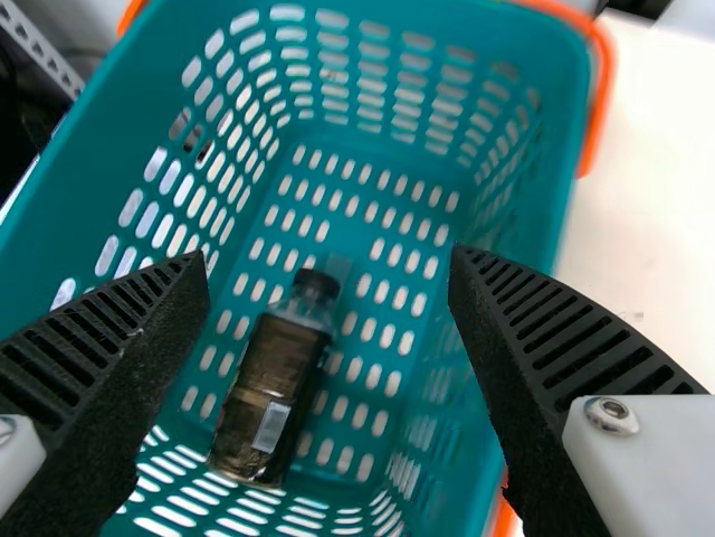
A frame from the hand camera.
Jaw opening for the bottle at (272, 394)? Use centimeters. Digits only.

6.0

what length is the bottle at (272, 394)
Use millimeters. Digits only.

164

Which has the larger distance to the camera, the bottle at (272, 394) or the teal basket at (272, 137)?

teal basket

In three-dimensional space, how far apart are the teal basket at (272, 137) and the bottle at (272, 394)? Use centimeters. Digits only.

24.8

